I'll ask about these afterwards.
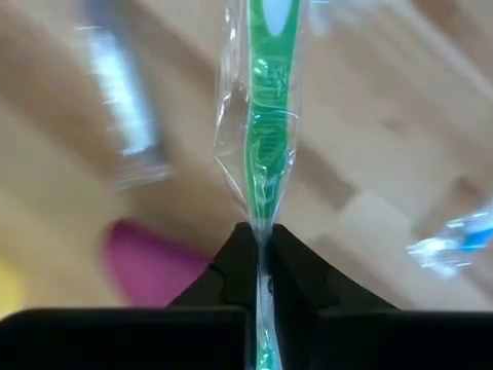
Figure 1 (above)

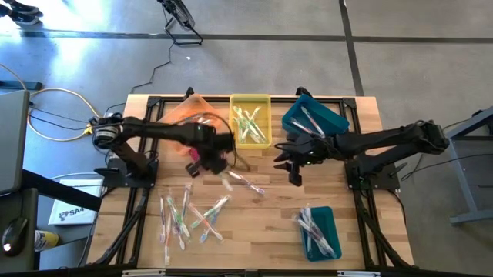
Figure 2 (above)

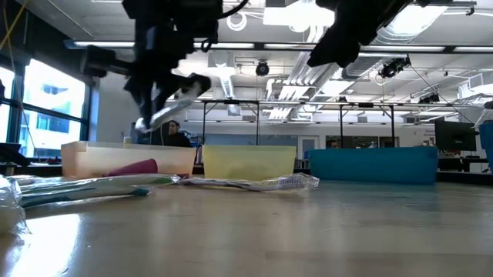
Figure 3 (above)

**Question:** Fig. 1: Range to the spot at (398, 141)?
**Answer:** around 0.185 m

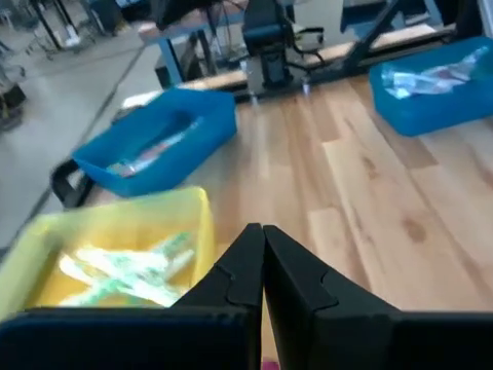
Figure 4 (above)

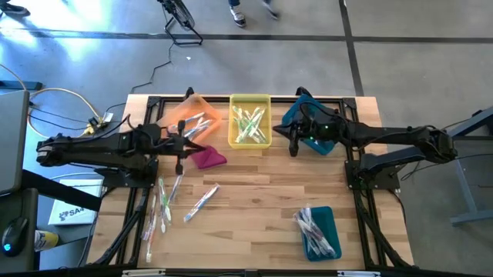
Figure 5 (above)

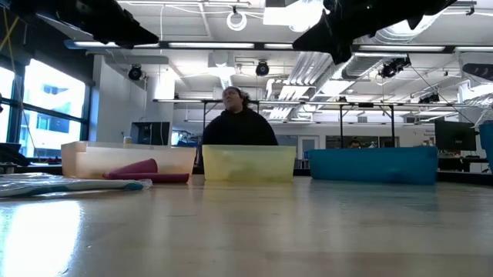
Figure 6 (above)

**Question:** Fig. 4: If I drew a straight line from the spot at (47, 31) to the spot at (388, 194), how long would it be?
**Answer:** around 6.019 m

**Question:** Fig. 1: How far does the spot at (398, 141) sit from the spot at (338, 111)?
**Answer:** around 0.038 m

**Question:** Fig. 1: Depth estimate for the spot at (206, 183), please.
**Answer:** around 0.185 m

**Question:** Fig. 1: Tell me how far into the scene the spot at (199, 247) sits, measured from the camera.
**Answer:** around 0.191 m

